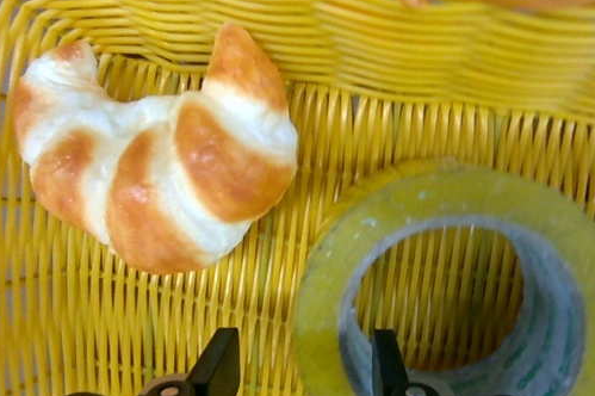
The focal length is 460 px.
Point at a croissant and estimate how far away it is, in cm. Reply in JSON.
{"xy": [156, 175], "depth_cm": 14.8}
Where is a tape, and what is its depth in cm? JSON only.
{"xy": [590, 301], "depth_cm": 15.0}
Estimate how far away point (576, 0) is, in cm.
12.5
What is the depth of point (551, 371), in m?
0.166
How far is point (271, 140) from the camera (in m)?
0.155
